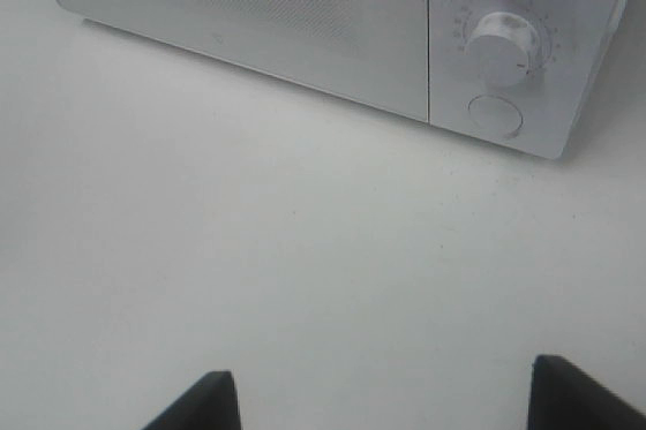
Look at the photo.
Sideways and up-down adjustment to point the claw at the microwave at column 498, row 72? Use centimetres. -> Shift 7.6 centimetres to the right and 5.3 centimetres up.
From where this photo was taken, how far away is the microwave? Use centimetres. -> About 31.8 centimetres.
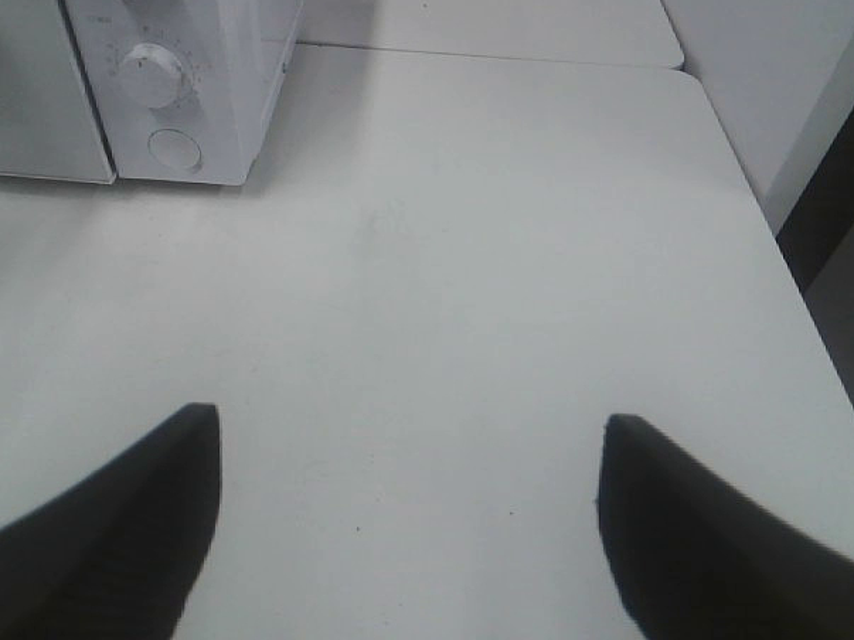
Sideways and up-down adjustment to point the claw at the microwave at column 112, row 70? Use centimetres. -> Shift 18.9 centimetres to the left and 3.2 centimetres up.
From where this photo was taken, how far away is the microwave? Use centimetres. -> About 45.7 centimetres.
